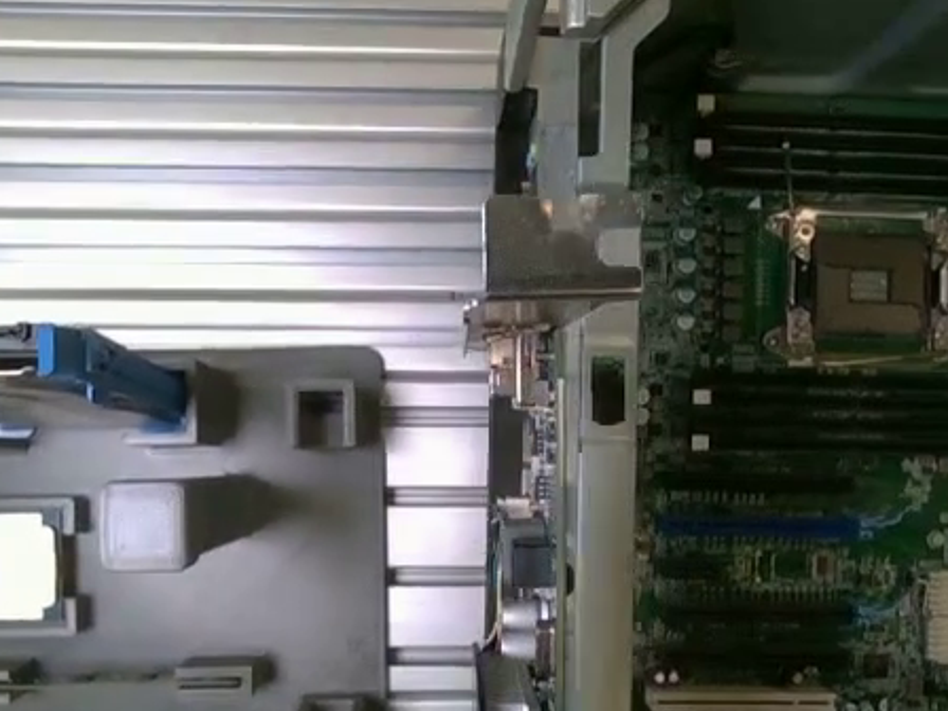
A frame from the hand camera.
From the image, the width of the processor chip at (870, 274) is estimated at 0.05 m.
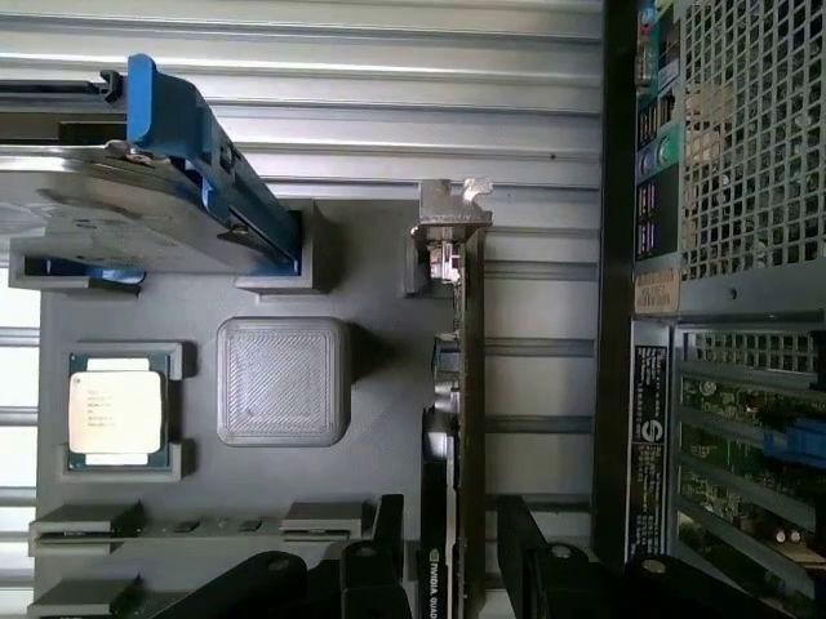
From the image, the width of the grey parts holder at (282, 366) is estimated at 0.03 m.
